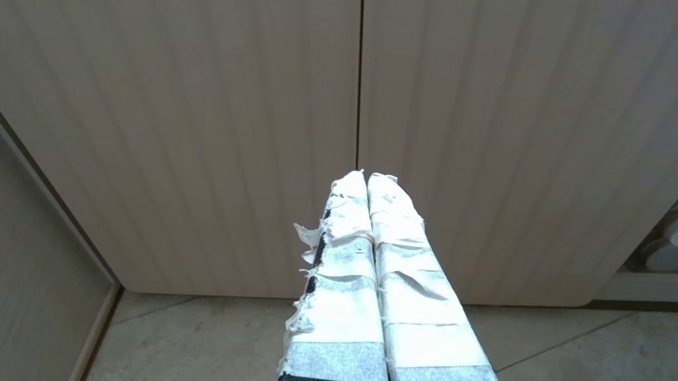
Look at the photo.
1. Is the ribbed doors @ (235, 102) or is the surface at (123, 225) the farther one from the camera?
the surface at (123, 225)
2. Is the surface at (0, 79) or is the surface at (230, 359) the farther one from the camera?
the surface at (230, 359)
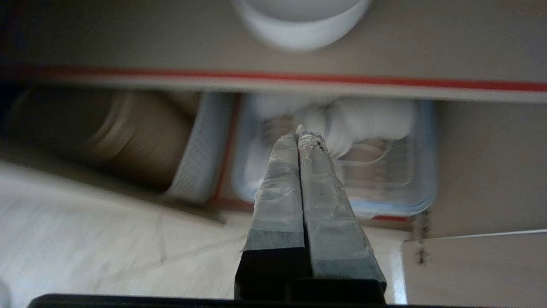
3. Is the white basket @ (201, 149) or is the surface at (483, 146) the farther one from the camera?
the white basket @ (201, 149)
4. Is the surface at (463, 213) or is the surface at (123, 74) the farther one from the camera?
the surface at (463, 213)
